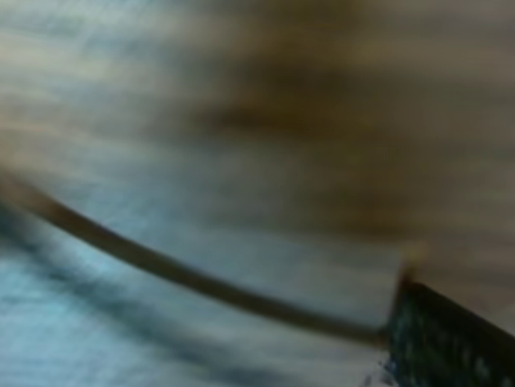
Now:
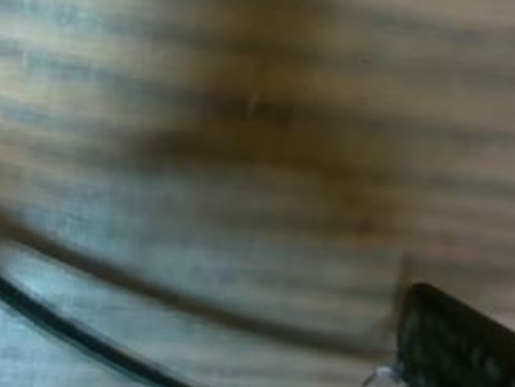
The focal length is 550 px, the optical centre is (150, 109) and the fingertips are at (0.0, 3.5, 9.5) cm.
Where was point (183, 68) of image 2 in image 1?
[232, 47]
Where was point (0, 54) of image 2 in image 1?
[54, 36]
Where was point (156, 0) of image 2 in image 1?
out of view
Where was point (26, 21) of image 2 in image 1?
[78, 2]
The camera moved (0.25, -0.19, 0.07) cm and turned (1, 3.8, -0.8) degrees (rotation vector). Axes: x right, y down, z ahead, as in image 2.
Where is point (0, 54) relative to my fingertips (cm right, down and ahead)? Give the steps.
In image 1: (54, 36)
Lens distortion: small
Without the rotation = (54, 36) rotated by (-1, -3.8, 0.8) degrees = (17, 43)
Parallax in x = 17 - 0 = 17 px
Pixels from centre = 17 - 150 = -133 px
Depth = (focal length * move right - pixels from centre * move ahead) / parallax = (550 * 0.25 - (-133) * 0.07) / 17 = (137.5 - (-9.31)) / 17 = 146.81 / 17 = 8.6 cm
Right of the camera = (x - centre x) * depth / focal length = (0 - 150) * 8.6 / 550 = -2.3 cm
Down from the camera = (y - centre y) * depth / focal length = (54 - 109) * 8.6 / 550 = -0.9 cm
From the fingertips = (right, down, depth) - fingertips = (-2.3, -0.9, 8.6) - (0.0, 3.5, 9.5) = (-2.3, -4.4, -0.9) cm
If I closed now, would that point be between the fingertips? no
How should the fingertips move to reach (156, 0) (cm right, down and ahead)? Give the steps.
In image 1: out of view, so can't triangulate
Estimated depth ≈ 8.2 cm
Right of the camera = (x - centre x) * depth / focal length = (156 - 150) * 8.2 / 550 = 0.1 cm
Down from the camera = (y - centre y) * depth / focal length = (0 - 109) * 8.2 / 550 = -1.6 cm
From the fingertips = (right, down, depth) - fingertips = (0.1, -1.6, 8.2) - (0.0, 3.5, 9.5) = (0.1, -5.1, -1.3) cm
If I closed now, would that point be between the fingertips? no
